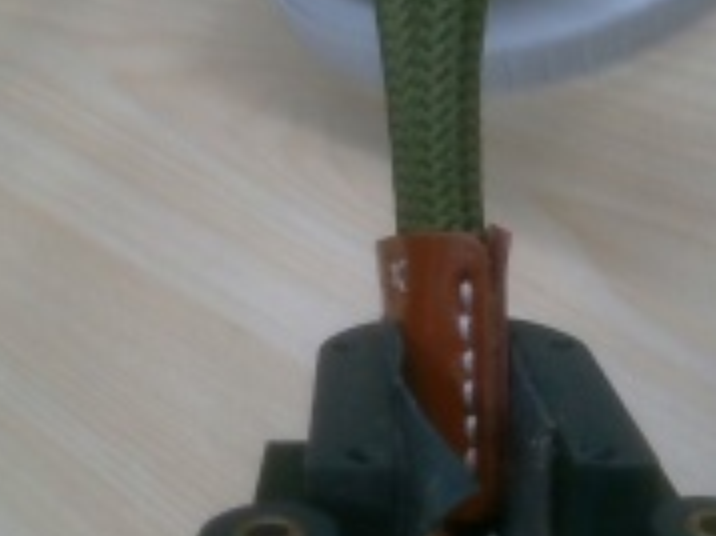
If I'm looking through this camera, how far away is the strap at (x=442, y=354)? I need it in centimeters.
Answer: 9.0 centimeters
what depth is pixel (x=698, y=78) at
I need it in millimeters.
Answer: 231 millimeters
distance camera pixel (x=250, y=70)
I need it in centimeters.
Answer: 28.8 centimeters
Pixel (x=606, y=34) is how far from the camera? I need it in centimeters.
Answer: 23.6 centimeters
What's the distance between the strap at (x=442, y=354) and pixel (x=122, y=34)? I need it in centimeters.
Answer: 26.4 centimeters
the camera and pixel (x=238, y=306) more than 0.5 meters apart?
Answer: no
